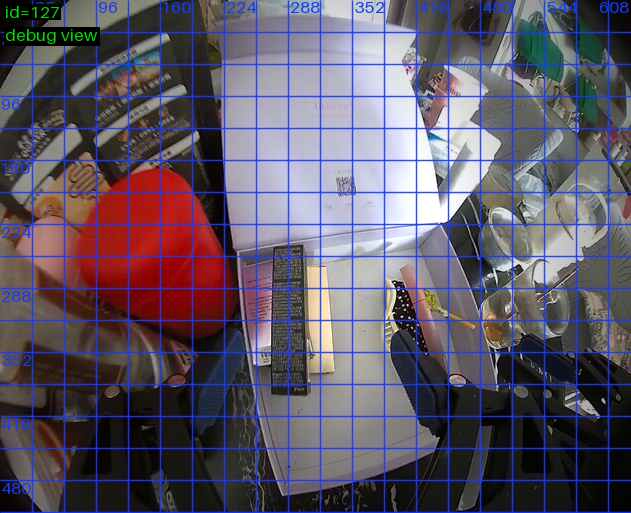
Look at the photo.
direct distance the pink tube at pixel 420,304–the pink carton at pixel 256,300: 159 millimeters.
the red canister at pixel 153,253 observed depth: 114 millimeters.
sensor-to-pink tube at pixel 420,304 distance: 227 millimeters.
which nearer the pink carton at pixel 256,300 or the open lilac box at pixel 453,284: The pink carton.
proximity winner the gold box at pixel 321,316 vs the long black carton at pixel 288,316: The long black carton.
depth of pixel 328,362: 195 millimeters.
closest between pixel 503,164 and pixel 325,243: Pixel 325,243.
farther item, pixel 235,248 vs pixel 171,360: Pixel 235,248.
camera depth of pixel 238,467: 174 millimeters.
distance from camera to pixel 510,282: 207 millimeters.
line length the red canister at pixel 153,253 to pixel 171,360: 83 millimeters.
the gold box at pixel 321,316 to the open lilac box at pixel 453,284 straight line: 152 millimeters.
